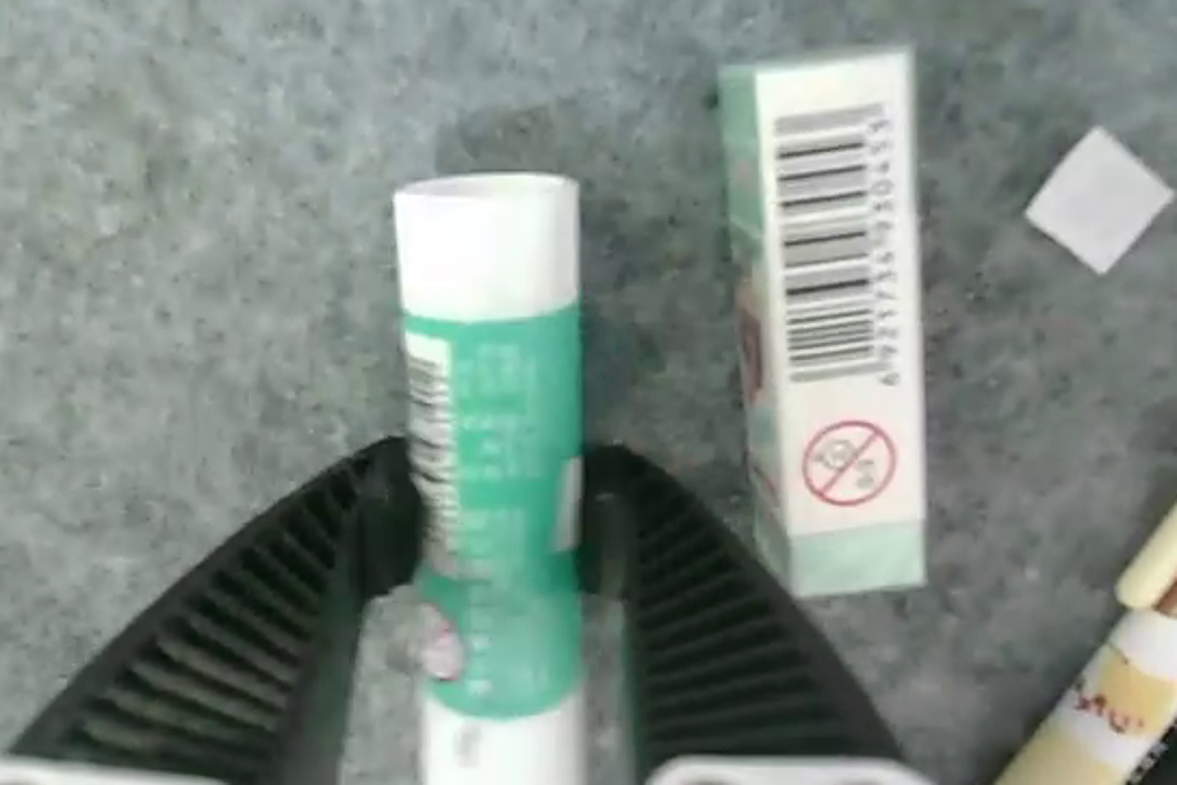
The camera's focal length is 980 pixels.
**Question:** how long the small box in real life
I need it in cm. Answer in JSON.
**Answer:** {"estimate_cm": 5.9}

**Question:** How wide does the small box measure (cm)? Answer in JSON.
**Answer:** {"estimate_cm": 1.9}

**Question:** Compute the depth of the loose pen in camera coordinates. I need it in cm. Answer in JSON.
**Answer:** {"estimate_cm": 12.4}

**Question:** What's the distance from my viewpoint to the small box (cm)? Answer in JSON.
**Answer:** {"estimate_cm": 10.2}

